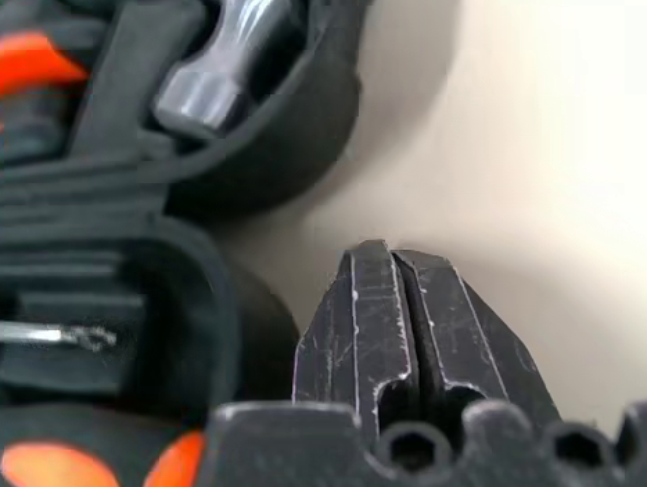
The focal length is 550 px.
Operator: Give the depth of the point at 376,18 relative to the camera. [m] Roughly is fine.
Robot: 0.14
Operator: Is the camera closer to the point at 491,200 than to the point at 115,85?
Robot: yep
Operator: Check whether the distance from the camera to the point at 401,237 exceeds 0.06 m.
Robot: yep
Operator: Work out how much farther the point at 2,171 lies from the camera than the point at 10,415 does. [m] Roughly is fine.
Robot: 0.03
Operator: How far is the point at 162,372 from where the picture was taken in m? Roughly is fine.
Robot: 0.11
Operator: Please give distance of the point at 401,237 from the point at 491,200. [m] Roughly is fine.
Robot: 0.02
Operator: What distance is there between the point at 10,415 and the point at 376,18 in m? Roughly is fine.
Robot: 0.12
